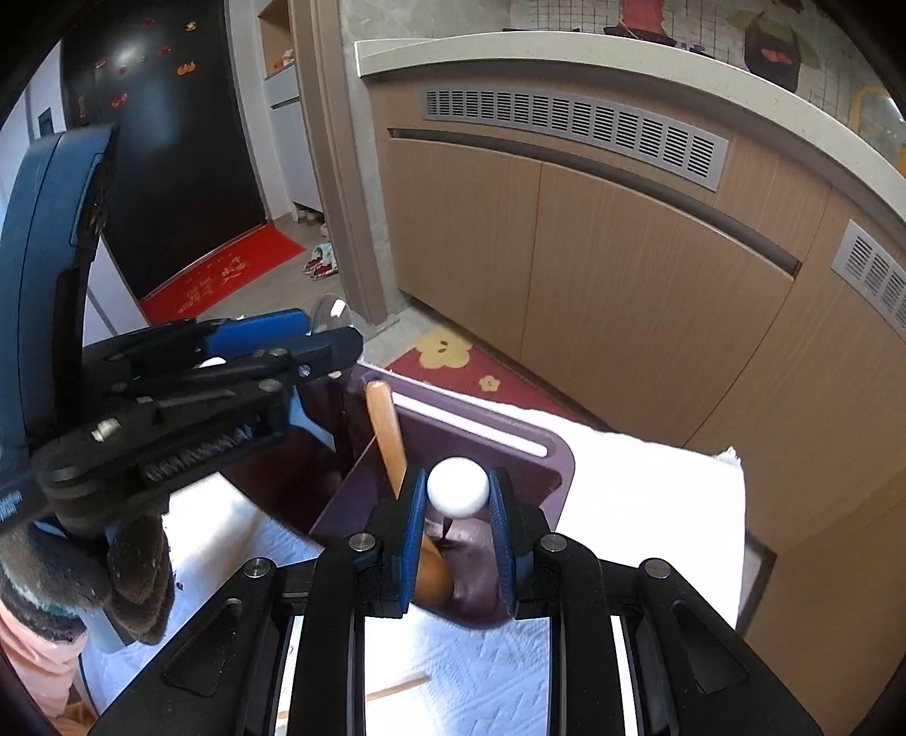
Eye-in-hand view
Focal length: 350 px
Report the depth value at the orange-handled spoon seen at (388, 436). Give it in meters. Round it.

0.16

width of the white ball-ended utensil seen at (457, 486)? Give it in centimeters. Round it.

2

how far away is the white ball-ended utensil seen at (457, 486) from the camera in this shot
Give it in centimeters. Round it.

11

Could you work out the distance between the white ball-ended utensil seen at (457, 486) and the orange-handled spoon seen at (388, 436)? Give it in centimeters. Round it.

7

